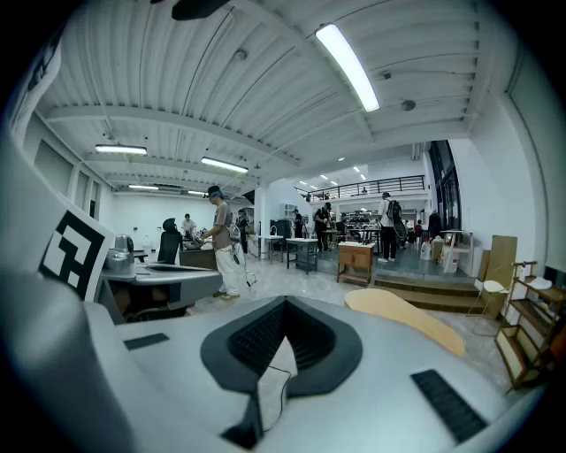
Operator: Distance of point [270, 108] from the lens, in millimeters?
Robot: about 1625mm
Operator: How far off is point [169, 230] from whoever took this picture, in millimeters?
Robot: about 1456mm
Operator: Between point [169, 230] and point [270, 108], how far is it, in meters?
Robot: about 2.280m
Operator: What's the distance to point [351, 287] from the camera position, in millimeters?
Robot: about 2142mm
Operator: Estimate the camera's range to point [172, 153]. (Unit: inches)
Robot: about 96.6in
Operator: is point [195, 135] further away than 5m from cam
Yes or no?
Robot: no
